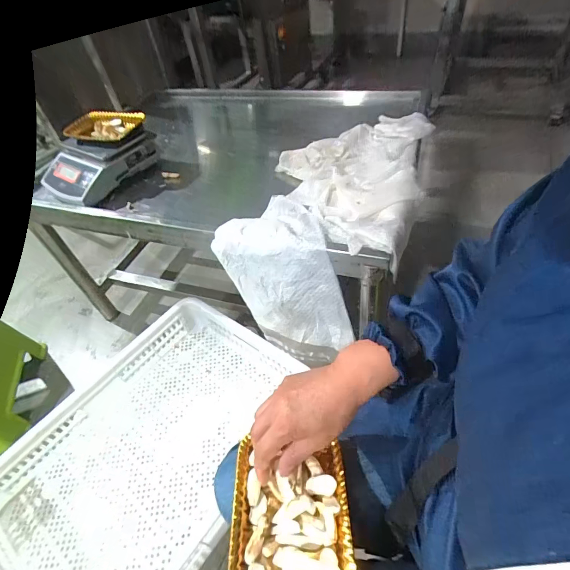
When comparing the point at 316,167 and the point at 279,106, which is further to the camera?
the point at 279,106

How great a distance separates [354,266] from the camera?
605 mm

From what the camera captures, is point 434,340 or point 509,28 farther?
point 509,28

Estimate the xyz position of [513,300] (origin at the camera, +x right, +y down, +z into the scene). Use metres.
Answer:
(0.145, 0.010, 0.225)

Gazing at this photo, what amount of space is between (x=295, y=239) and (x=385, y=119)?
41.9cm

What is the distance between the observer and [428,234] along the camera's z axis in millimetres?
1344

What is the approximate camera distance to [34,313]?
1.26m

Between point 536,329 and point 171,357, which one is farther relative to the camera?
point 171,357

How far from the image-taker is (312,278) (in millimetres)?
655

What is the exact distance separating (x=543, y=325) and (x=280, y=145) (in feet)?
2.88

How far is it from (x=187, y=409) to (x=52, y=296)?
83.4 cm

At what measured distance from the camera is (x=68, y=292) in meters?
1.28

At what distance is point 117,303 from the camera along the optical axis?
4.076ft

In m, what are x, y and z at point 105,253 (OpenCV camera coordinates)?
(-0.728, -0.128, 1.436)

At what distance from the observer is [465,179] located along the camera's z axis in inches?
56.37

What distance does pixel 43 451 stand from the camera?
2.320 feet

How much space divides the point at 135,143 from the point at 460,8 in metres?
1.65

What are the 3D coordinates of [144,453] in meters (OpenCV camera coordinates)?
(-0.290, 0.348, 0.729)

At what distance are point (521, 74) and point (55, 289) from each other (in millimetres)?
2173

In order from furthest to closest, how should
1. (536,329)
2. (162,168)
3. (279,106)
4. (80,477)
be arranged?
1. (279,106)
2. (162,168)
3. (80,477)
4. (536,329)

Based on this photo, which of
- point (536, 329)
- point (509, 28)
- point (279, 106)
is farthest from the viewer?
point (509, 28)

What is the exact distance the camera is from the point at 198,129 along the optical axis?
127.9cm

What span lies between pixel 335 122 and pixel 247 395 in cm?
75.2
